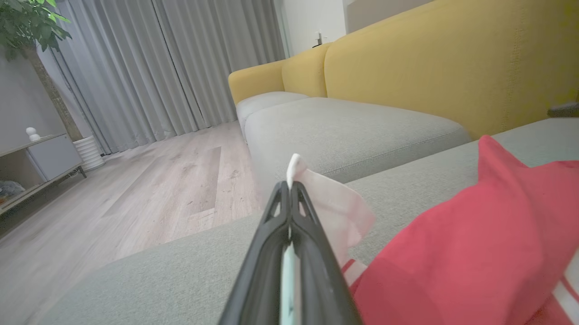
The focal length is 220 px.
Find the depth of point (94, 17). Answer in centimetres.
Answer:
Approx. 260.5 cm.
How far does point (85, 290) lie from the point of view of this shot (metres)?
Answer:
Approx. 0.275 m.
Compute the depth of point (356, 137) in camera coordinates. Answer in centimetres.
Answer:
Approx. 57.8 cm.
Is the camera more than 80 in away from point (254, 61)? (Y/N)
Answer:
Y.
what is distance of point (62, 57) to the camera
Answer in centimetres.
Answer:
Approx. 264.7 cm.
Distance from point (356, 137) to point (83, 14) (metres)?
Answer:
Approx. 3.868 m.
